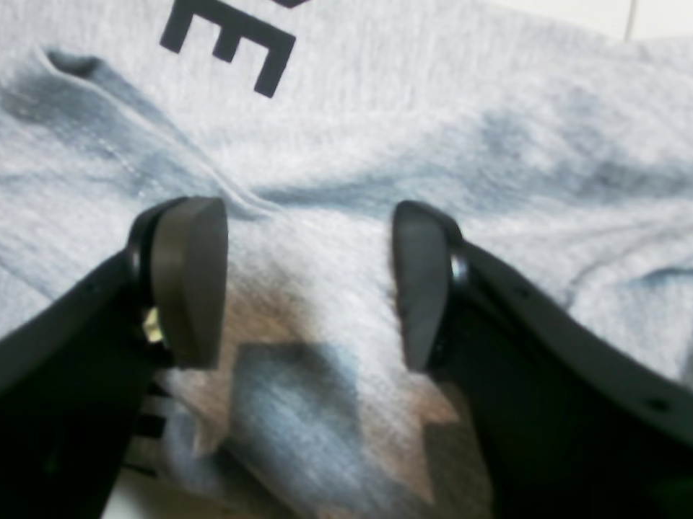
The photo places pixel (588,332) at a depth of 0.072 m.
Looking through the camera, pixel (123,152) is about 0.110 m away.
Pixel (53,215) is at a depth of 0.105 m.
